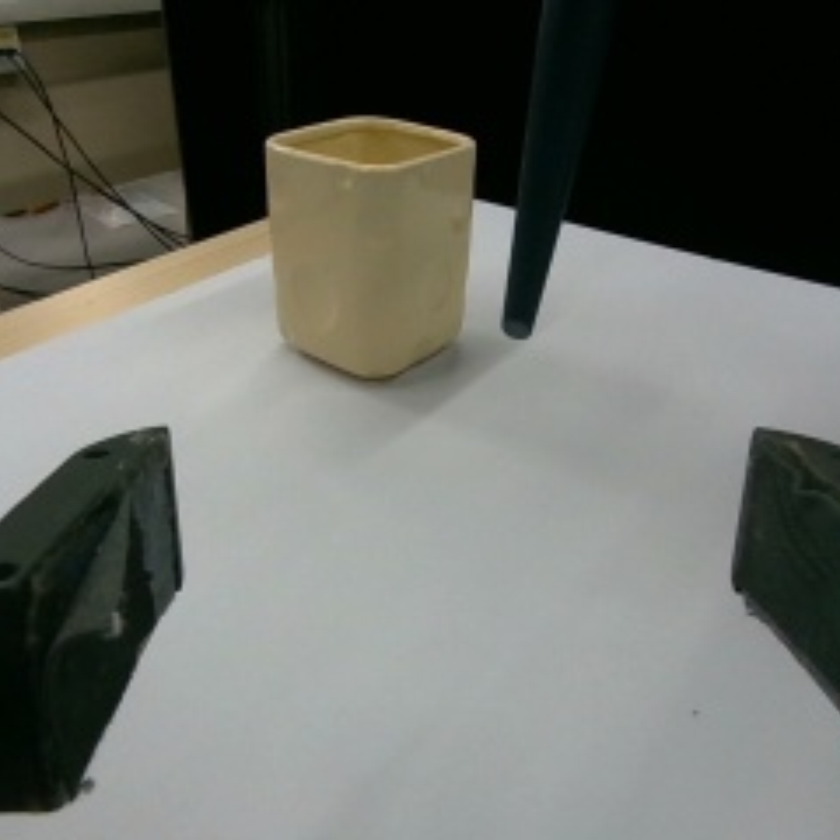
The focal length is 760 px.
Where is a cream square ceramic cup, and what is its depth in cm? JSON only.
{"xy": [369, 176], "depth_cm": 32.8}
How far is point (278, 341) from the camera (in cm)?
42.6
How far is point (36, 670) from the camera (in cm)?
6.6
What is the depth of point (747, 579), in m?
0.098
